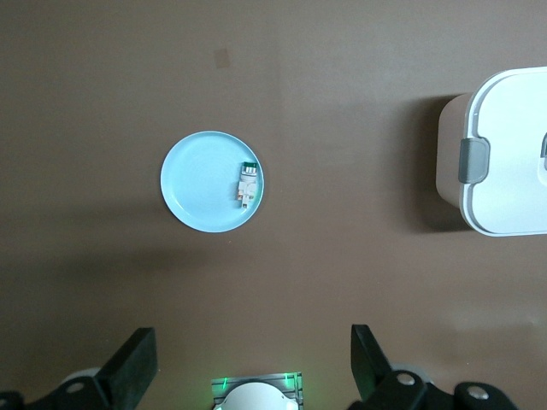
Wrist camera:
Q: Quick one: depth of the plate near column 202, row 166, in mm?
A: I'd estimate 601 mm.
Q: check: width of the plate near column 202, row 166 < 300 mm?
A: Yep
